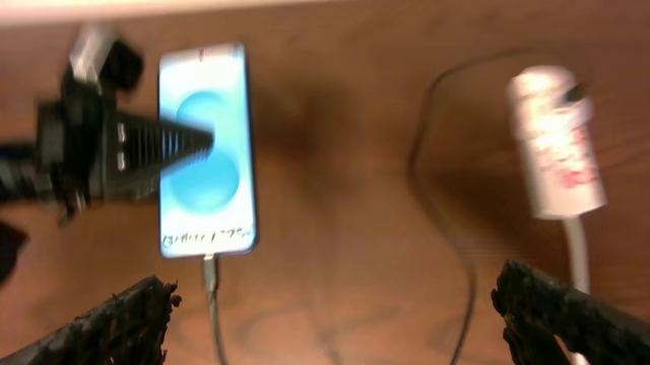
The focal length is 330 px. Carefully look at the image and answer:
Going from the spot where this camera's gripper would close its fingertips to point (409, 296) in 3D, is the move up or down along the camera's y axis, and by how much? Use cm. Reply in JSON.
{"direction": "down", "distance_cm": 10.6}

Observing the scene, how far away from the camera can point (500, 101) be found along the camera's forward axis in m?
0.478

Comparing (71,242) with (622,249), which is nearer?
(622,249)

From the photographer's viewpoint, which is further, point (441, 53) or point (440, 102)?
point (441, 53)

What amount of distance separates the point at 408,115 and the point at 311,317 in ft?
1.035

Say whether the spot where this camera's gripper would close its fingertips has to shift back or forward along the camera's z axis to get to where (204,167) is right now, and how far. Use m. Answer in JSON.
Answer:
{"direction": "forward", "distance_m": 0.154}

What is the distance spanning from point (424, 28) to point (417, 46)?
38mm

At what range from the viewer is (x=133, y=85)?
11.26 inches

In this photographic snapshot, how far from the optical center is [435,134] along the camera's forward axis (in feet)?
1.555

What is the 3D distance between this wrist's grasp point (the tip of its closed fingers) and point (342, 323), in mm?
337

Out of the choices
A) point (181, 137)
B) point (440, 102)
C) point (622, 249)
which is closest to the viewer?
point (181, 137)

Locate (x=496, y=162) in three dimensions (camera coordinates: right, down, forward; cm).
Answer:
(23.6, -2.5, 44.5)

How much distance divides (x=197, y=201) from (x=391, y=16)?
490 mm

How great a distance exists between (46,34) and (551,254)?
98.6 centimetres

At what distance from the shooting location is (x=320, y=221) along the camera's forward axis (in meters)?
0.452

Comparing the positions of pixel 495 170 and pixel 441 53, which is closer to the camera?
pixel 495 170

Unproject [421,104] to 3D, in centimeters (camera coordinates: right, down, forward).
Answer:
(15.1, -11.4, 49.5)

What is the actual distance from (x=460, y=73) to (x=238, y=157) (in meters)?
0.406

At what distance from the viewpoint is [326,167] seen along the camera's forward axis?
48.0 cm

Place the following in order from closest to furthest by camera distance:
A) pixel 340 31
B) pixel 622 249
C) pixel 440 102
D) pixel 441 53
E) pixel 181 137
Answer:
pixel 181 137 → pixel 622 249 → pixel 440 102 → pixel 441 53 → pixel 340 31

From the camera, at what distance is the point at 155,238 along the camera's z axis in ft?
1.568

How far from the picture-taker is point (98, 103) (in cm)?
24.3

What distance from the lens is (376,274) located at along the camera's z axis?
1.363 feet

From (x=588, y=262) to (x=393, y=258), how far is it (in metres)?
0.225

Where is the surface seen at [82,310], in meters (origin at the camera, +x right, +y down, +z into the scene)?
(-0.333, 0.181, 0.455)

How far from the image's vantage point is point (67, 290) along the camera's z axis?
1.538 feet

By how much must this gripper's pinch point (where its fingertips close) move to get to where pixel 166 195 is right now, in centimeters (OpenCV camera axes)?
(-11.7, -2.4, 15.3)
